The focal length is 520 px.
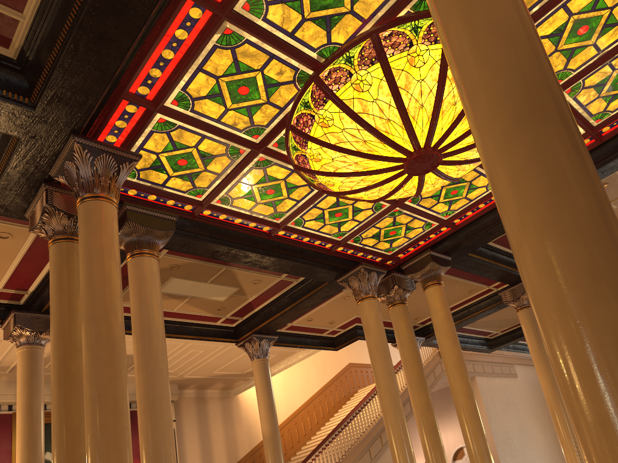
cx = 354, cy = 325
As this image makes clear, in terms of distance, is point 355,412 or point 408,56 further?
point 355,412

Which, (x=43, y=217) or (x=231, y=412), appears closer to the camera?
(x=43, y=217)

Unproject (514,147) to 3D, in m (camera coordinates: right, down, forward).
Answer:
(0.56, -0.61, 1.81)

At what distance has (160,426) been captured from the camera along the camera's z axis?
17.9ft

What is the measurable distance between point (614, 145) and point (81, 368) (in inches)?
289

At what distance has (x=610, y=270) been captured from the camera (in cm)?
160

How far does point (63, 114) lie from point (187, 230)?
2413mm

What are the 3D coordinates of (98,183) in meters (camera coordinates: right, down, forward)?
(-2.43, -1.36, 5.03)

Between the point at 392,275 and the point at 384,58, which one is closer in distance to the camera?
the point at 384,58

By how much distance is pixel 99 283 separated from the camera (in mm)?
4690

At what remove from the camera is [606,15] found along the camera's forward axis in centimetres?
531

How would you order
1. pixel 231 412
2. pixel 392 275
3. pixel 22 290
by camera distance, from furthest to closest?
1. pixel 231 412
2. pixel 392 275
3. pixel 22 290

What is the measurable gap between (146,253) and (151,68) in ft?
6.88

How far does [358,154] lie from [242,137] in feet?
4.27

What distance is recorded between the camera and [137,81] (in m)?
4.86

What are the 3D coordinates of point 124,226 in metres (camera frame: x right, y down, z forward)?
(-2.61, -1.13, 6.03)

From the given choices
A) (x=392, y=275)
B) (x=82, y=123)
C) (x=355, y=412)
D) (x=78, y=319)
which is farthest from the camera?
(x=355, y=412)

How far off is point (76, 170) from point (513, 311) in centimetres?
1188

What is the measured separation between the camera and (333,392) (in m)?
19.4

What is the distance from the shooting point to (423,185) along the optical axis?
21.6 feet

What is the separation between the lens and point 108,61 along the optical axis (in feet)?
14.0

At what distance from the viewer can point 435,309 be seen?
29.0 ft

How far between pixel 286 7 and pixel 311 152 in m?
1.63
